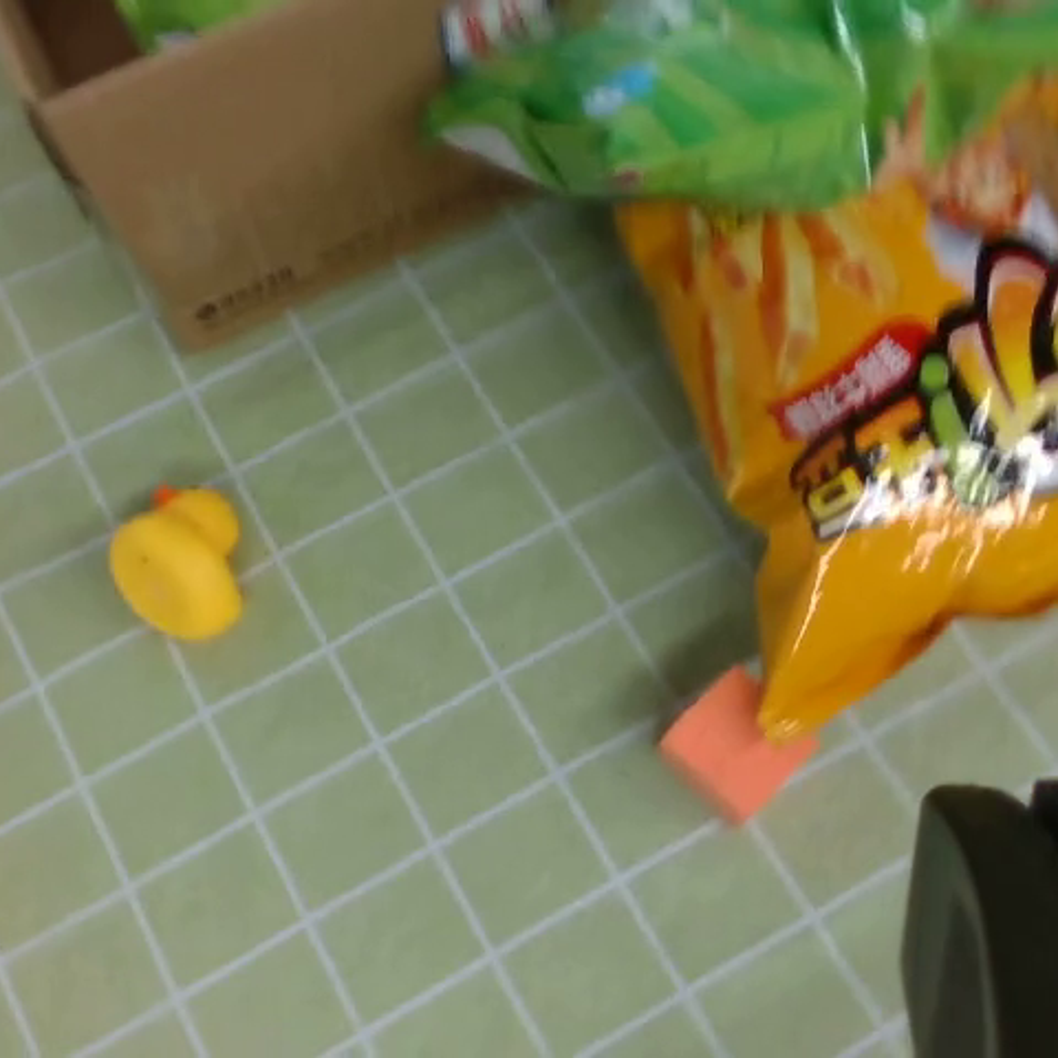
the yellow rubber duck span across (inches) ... 1.6
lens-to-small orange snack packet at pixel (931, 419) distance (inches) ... 15.9
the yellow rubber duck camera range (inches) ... 17.7
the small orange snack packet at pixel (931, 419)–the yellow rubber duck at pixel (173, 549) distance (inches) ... 9.7
